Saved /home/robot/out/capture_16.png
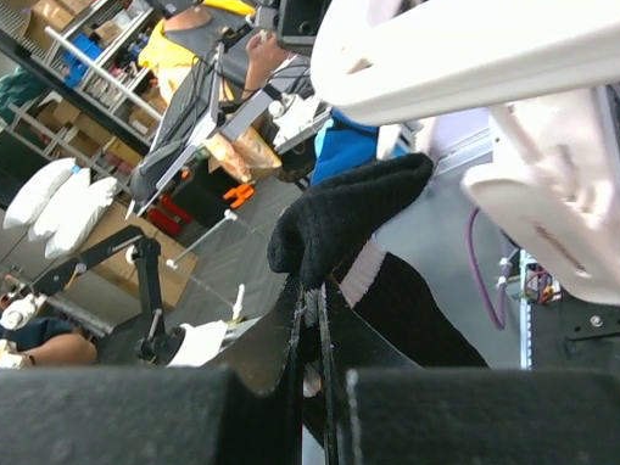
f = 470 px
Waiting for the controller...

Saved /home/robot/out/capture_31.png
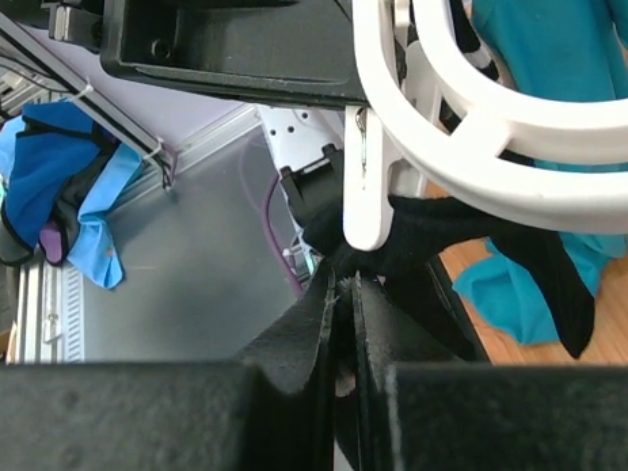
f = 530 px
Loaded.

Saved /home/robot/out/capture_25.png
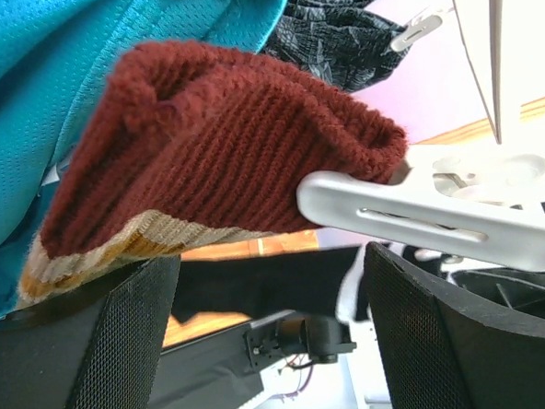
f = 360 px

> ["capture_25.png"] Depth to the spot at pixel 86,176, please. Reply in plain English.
6.9 centimetres or so.
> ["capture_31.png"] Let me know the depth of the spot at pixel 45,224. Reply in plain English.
84.6 centimetres.
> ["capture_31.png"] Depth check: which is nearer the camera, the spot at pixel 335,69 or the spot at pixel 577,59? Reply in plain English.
The spot at pixel 335,69 is closest.
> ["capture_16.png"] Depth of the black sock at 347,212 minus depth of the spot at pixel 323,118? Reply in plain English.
Looks like -127.6 centimetres.
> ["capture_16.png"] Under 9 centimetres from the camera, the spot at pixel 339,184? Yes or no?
No
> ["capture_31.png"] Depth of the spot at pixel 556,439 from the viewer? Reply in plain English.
I'd say 3.1 centimetres.
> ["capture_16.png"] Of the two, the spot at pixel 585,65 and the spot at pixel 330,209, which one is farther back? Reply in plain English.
Farther: the spot at pixel 330,209
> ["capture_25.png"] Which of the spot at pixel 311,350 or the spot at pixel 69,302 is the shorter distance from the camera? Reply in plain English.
Should be the spot at pixel 69,302.
